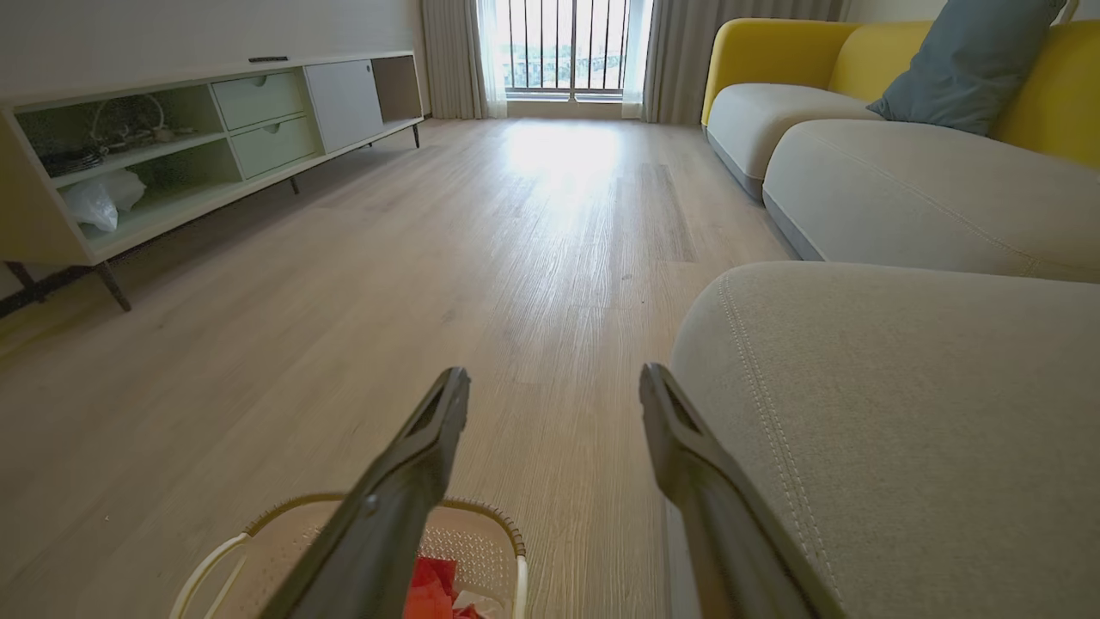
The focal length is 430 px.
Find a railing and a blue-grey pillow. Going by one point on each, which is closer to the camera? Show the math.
Railing: at (567, 33), depth ≈ 329.8 cm
Blue-grey pillow: at (960, 82), depth ≈ 121.6 cm
Depths: 121.6 < 329.8
Answer: blue-grey pillow
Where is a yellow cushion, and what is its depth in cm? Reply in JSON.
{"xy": [880, 48], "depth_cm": 182.2}
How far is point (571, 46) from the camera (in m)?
3.337
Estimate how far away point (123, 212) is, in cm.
113.5
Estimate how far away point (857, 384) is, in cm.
30.2
